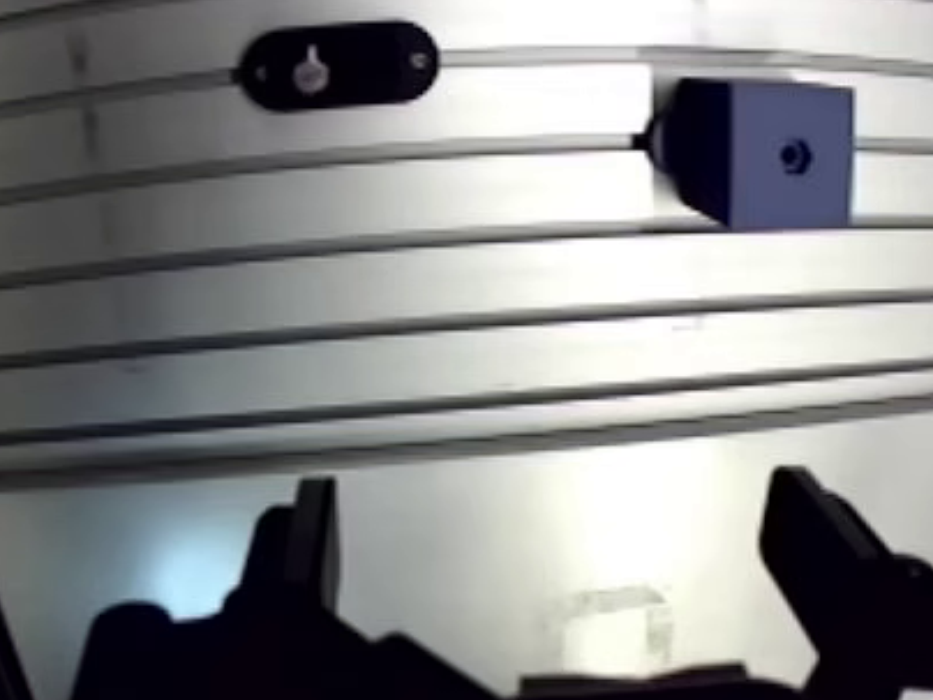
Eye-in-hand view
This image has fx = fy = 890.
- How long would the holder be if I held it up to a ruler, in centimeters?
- Maybe 10.9 centimetres.
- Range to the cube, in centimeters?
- That's 40.9 centimetres.
